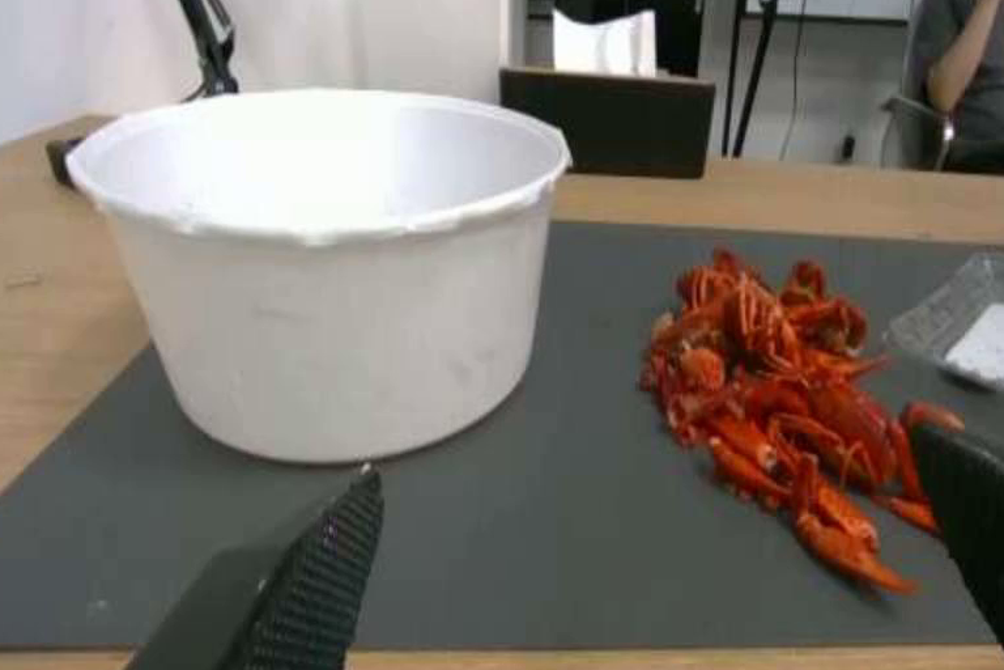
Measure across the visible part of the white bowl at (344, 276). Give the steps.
Physical size ≈ 17.4 cm
Opposite edges: (130, 276), (540, 276)
Size in pixels = 540 - 130 = 410 px
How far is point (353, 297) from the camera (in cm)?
24.6
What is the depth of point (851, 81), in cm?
282.3
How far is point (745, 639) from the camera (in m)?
0.228
